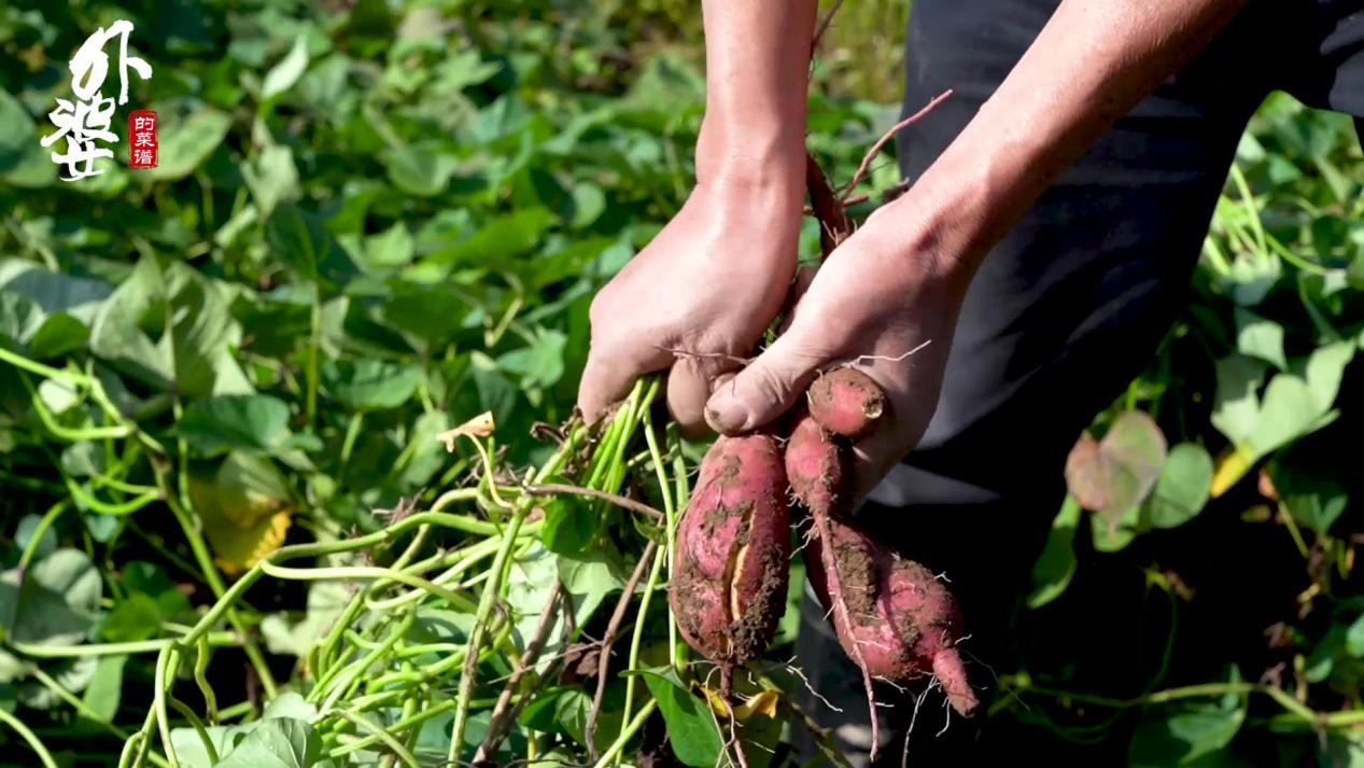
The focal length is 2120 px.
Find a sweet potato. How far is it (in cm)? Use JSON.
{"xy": [870, 573], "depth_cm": 100.3}
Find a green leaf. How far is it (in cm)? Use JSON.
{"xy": [238, 424], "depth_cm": 134.5}
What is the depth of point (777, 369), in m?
1.008
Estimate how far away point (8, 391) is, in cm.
141.0
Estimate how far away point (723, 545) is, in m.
0.994
